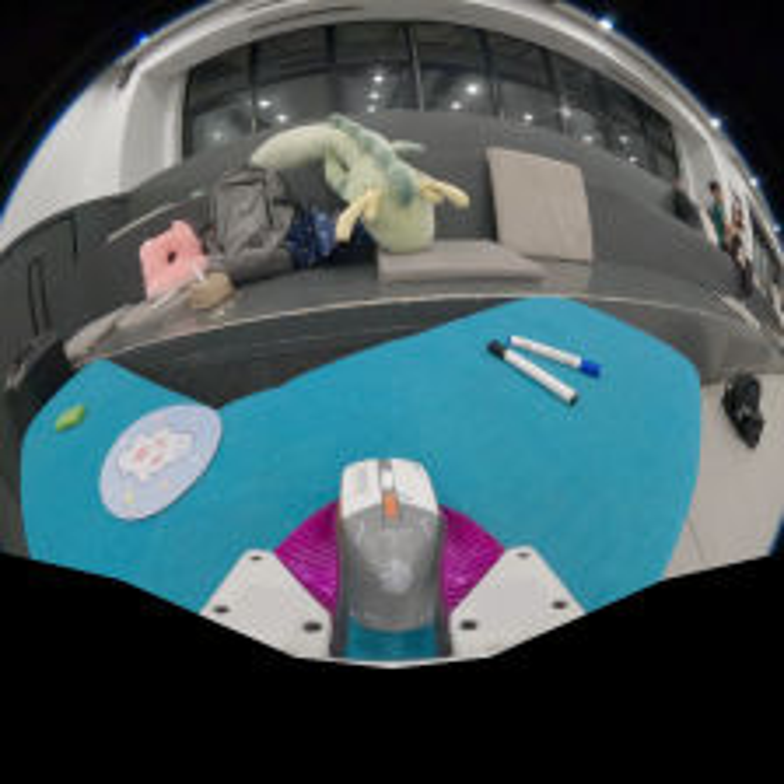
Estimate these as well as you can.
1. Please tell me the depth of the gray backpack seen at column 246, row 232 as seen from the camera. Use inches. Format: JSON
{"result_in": 33.0}
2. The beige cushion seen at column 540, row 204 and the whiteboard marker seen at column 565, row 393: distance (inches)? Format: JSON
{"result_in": 41.3}
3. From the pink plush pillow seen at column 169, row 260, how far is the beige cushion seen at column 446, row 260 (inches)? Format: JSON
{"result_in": 42.4}
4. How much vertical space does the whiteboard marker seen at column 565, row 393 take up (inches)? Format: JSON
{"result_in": 0.7}
